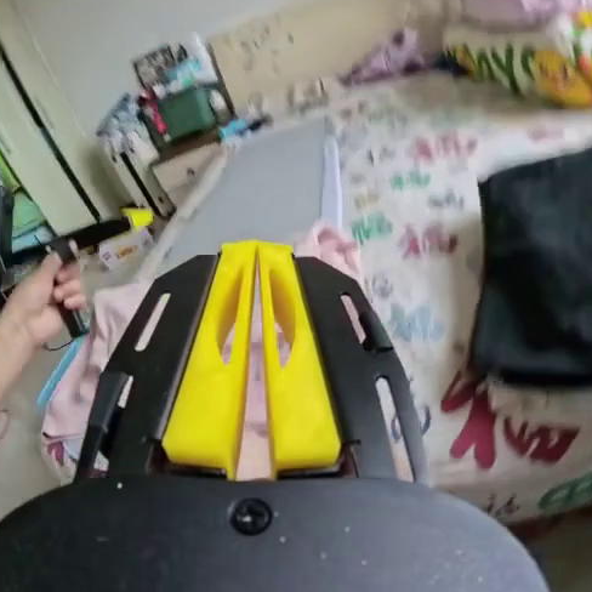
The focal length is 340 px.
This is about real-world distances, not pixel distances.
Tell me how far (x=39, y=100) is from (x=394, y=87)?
8.153 ft

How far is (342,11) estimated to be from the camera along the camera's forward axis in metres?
1.656

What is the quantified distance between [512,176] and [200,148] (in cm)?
176.9

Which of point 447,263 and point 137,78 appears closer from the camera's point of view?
point 447,263

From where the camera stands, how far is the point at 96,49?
1825mm

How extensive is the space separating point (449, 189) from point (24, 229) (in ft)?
8.096

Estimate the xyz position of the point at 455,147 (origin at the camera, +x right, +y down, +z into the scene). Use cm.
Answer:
(44.7, -39.1, 83.5)

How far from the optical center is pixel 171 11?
169.1 centimetres

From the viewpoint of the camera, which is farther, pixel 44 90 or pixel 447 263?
pixel 44 90

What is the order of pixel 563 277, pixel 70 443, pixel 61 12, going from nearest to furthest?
pixel 563 277
pixel 70 443
pixel 61 12

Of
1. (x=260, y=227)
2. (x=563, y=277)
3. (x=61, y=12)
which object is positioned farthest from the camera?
(x=61, y=12)

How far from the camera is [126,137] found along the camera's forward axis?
72.79 inches

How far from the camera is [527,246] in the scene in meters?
0.396

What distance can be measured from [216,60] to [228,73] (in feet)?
0.422

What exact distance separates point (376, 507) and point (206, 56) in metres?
2.470

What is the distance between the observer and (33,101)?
1774 mm

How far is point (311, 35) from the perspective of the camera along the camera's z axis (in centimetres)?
175.5

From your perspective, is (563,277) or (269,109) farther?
(269,109)

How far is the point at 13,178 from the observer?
1.740 meters

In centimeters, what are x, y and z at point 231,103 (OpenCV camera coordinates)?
(-41.5, -127.6, 202.7)

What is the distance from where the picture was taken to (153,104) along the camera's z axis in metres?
1.828

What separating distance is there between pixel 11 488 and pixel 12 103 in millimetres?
2410

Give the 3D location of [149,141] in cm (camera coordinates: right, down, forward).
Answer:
(-96.5, -101.9, 199.1)
